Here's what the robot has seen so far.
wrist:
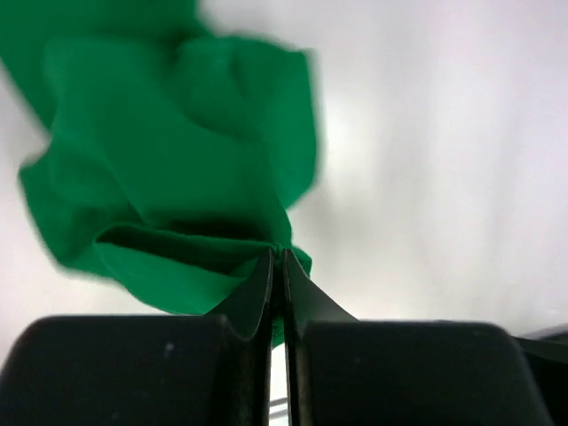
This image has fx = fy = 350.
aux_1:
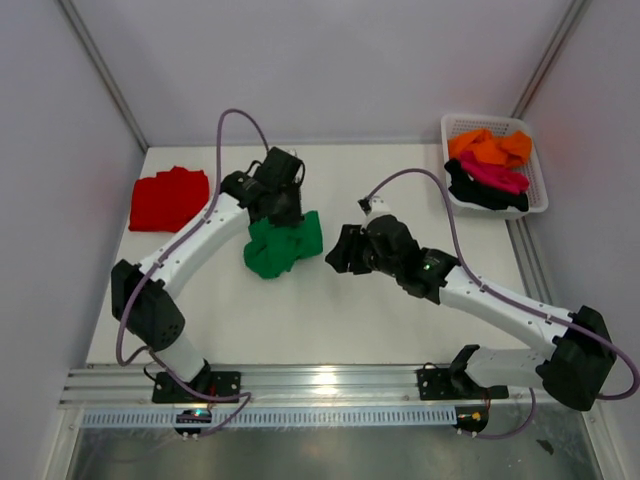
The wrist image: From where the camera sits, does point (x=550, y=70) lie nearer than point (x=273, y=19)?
Nope
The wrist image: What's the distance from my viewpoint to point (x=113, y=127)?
Looks like 220 mm.
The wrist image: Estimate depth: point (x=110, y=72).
Depth: 223 mm.
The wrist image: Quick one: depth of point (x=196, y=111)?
That's 231 mm.
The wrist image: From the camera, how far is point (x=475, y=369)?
Maybe 31 mm.
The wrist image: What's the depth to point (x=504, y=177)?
The depth is 387 mm.
